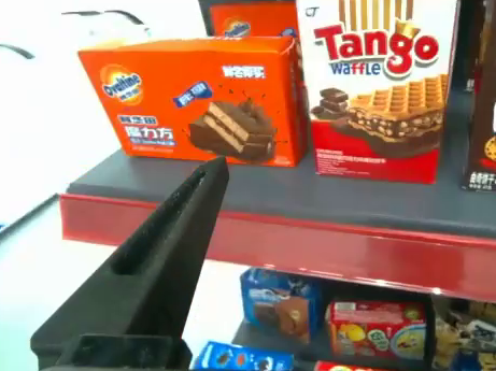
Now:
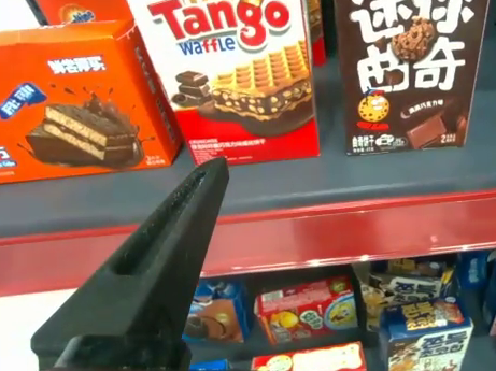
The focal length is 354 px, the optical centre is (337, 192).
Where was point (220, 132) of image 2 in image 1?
[346, 146]
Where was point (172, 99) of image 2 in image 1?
[312, 110]
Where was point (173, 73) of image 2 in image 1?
[319, 88]
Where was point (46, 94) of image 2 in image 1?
[214, 92]
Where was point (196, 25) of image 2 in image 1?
[350, 49]
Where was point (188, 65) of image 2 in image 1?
[334, 83]
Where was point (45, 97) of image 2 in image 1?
[212, 94]
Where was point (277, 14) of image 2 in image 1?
[426, 48]
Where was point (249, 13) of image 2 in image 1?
[400, 44]
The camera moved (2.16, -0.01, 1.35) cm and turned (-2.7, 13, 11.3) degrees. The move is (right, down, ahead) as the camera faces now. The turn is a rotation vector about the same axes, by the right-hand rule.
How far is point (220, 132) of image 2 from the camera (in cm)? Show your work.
Match in image 1: (346, 146)
Lens distortion: small
Without the rotation = (346, 146) rotated by (2.7, -13, -11.3) degrees = (254, 135)
Shift in x = 254 - 220 = 34 px
Pixels from centre = 254 - 337 = -83 px
Depth = (focal length × move right - pixels from centre × move ahead) / shift = (354 × 2.16 - (-83) × 1.35) / 34 = (764.64 - (-112.05)) / 34 = 876.69 / 34 = 25.8 cm
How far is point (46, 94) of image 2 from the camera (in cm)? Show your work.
Match in image 1: (214, 92)
Lens distortion: too large to triangulate
Estimated depth ≈ 23.7 cm
